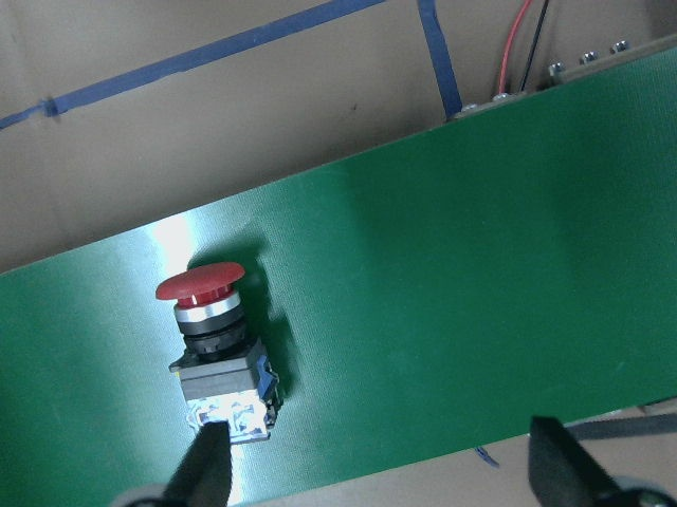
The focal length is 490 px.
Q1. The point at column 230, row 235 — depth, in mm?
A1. Roughly 232 mm

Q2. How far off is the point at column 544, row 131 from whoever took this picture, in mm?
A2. Roughly 215 mm

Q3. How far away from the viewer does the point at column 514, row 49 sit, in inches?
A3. Roughly 10.9 in

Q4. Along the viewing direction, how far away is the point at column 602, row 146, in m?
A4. Roughly 0.214 m

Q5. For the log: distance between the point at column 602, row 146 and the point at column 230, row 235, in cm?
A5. Roughly 17.2 cm

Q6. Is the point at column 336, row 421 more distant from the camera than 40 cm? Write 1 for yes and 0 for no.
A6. 0

